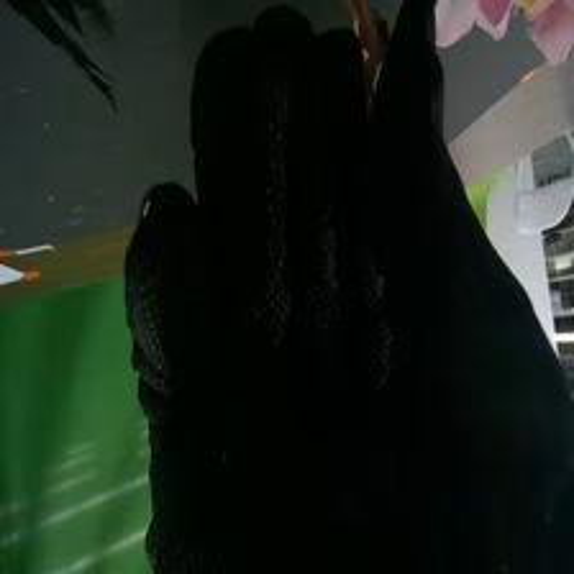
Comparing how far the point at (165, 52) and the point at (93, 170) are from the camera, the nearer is the point at (165, 52).
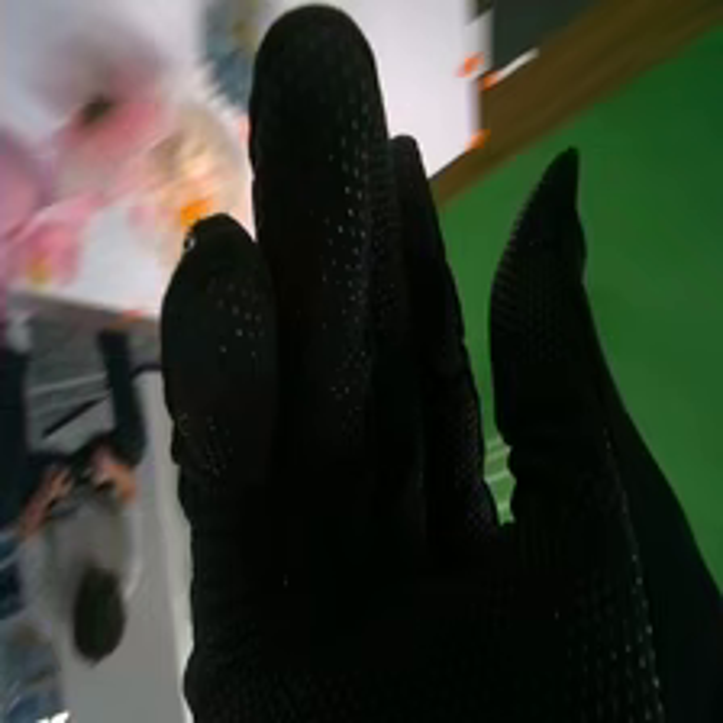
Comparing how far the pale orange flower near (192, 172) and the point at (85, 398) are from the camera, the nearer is the pale orange flower near (192, 172).
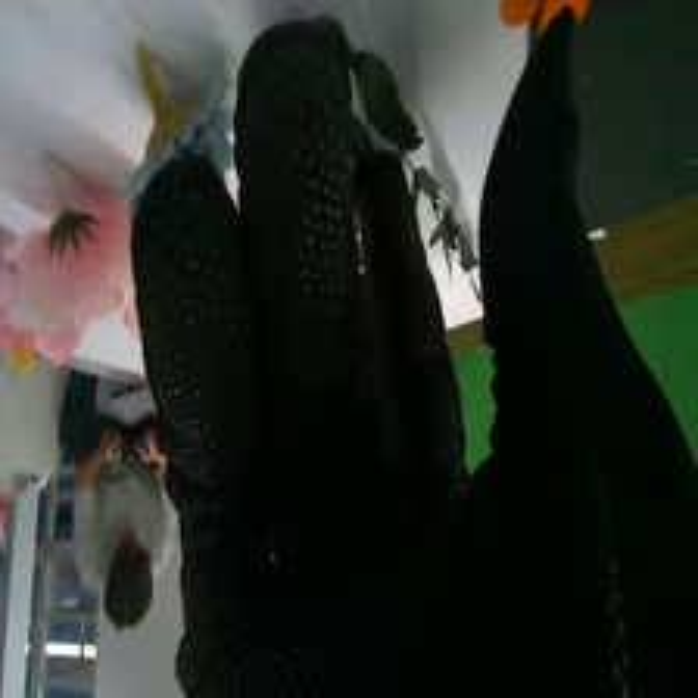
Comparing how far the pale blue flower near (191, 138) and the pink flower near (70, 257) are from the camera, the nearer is the pale blue flower.
